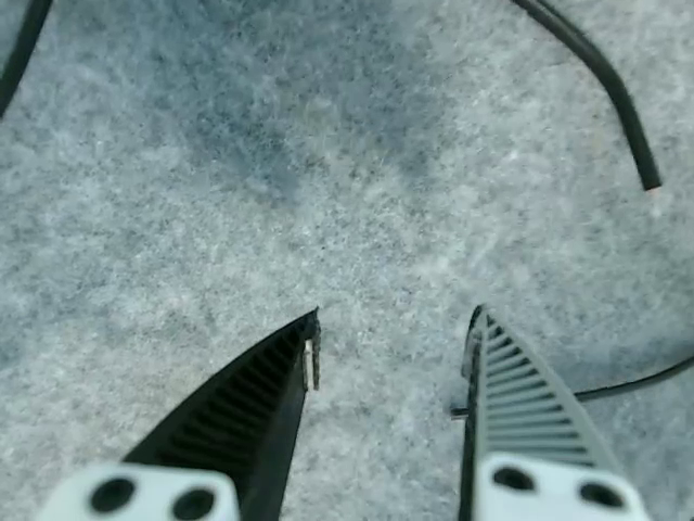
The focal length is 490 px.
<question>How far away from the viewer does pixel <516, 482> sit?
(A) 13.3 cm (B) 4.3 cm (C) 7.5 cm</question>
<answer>C</answer>
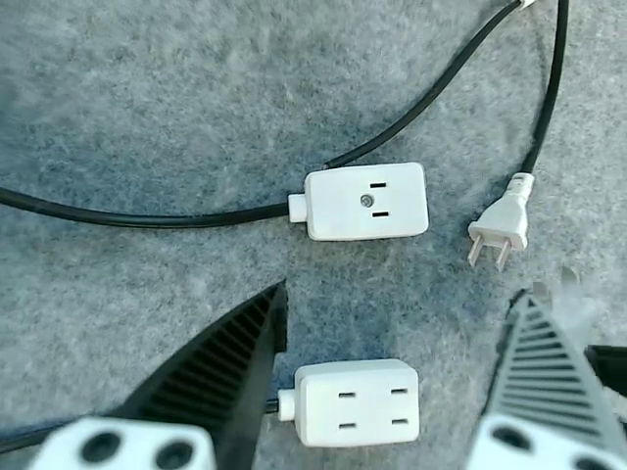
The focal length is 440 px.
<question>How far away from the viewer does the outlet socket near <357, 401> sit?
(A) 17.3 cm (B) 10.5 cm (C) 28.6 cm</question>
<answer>A</answer>
